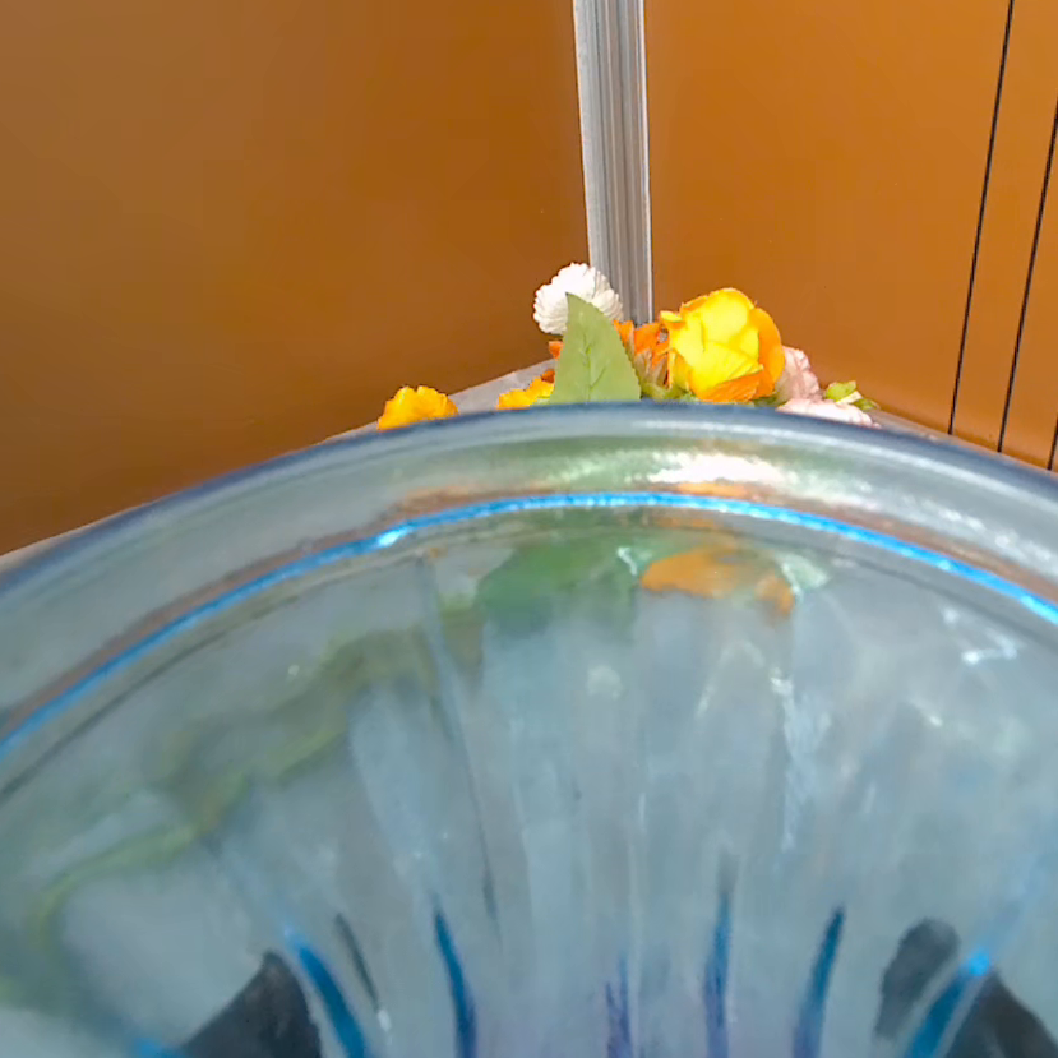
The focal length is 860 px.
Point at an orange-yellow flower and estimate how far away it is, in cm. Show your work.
Location: (724, 338)
Endpoints: (669, 356), (779, 337)
Span in the image = sqrt((779 - 669)**2 + (356 - 337)**2) = 112 px
Actual span ~ 6.1 cm
Distance from the camera = focal length * actual span / span in the image = 860 * 6.1 / 112 = 46.8 cm
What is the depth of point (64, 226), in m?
0.537
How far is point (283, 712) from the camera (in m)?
0.071
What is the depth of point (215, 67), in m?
0.561
